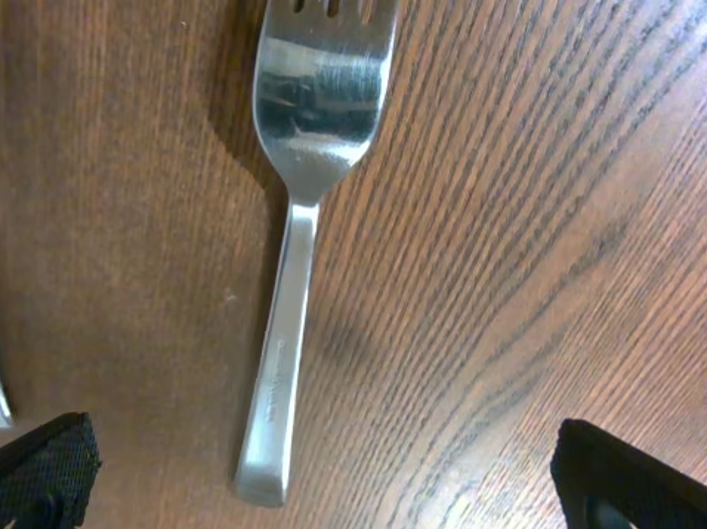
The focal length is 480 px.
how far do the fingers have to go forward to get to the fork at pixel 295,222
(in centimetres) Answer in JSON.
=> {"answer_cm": 4.5}
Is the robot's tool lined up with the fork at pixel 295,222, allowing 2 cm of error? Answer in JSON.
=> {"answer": false}
